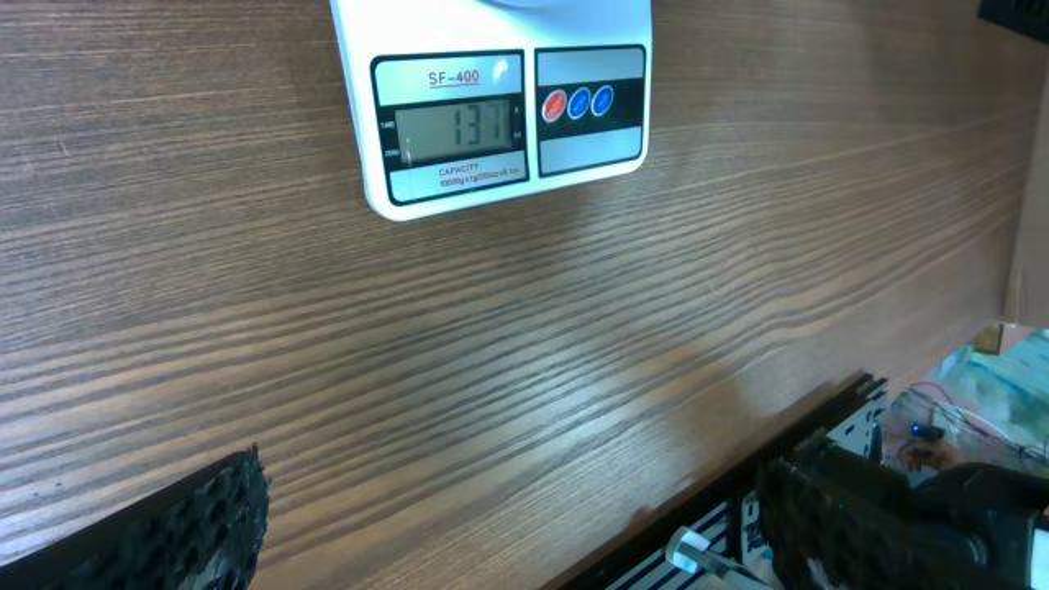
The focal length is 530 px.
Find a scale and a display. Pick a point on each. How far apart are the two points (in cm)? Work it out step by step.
Scale: pixel (500, 87), depth ≈ 22.0 cm
Display: pixel (449, 130), depth ≈ 21.3 cm
Gap in the image plane ≈ 2.8 cm
Depth gap = 22.0 - 21.3 = 0.7 cm
Straight-line distance = sqrt(gap in the image plane^2 + depth gap^2) = sqrt(2.8^2 + 0.7^2) = 2.9 cm
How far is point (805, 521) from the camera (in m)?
0.09
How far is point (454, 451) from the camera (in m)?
0.27
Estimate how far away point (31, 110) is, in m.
0.16
